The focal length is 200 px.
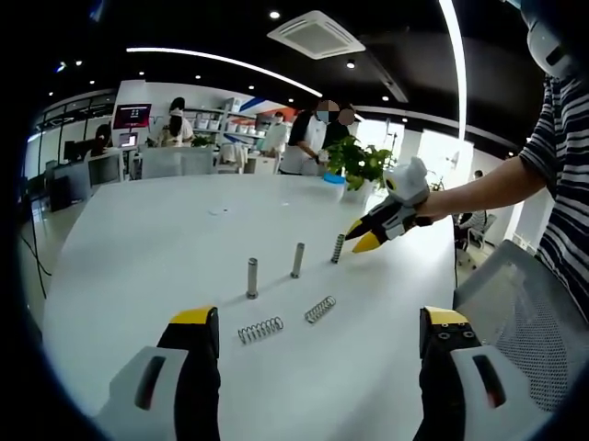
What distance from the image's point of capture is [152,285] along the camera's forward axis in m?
0.19

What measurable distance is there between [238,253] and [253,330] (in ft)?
0.56

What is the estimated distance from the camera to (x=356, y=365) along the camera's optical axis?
0.555 feet

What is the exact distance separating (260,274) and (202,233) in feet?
0.59

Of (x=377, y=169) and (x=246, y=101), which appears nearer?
(x=377, y=169)

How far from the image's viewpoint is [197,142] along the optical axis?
2440 millimetres

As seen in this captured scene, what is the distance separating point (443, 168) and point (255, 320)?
469.3 cm

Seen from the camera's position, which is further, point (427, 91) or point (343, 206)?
point (427, 91)

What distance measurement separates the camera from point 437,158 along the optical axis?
3608mm

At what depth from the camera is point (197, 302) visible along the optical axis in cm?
20.2

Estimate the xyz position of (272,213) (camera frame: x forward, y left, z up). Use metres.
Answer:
(0.566, 0.117, 0.036)

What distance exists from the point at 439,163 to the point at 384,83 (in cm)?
215.0

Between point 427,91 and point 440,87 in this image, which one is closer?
point 440,87

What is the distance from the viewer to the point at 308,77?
11.099 ft

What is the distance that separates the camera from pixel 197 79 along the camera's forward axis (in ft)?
9.78

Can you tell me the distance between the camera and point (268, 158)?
3.16 metres

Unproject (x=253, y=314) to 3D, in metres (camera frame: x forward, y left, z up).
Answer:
(0.213, 0.072, -0.109)

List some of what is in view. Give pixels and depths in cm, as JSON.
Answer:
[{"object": "potted plant", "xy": [358, 163], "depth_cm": 83.4}]
